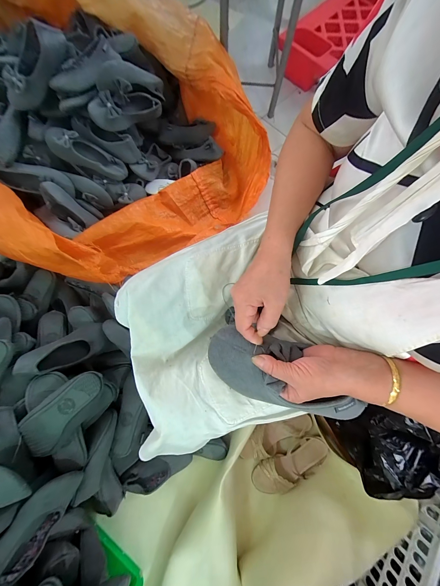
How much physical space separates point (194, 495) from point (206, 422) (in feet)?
1.675

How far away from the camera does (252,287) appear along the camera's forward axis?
0.292 meters

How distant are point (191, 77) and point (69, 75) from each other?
0.403m

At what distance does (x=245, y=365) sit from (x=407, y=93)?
0.306 meters

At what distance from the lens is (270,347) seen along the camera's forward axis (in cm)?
32.6

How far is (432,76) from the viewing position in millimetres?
155

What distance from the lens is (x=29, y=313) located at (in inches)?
28.03

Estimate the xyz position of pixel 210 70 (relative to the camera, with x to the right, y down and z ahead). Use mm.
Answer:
(-33, -750, 776)

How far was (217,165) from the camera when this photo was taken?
885 millimetres

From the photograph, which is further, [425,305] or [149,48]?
[149,48]

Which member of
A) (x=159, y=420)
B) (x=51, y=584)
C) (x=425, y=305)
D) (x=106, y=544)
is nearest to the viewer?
(x=425, y=305)

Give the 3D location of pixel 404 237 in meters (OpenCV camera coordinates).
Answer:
(0.156, -0.047, 0.195)

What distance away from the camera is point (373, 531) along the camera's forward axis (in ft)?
1.885

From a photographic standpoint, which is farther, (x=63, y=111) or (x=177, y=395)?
(x=63, y=111)

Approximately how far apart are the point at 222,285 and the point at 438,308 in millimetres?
276

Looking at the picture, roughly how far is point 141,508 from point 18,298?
2.423 feet

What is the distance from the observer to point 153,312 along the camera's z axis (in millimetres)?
385

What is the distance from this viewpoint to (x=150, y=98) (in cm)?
81.5

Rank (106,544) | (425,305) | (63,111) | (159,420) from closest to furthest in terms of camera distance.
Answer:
(425,305) → (159,420) → (106,544) → (63,111)

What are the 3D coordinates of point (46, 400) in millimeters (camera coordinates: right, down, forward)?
(-402, 249, 535)

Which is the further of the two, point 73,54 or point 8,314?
point 73,54

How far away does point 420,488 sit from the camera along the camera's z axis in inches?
15.82

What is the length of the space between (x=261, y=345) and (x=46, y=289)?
2.464 feet
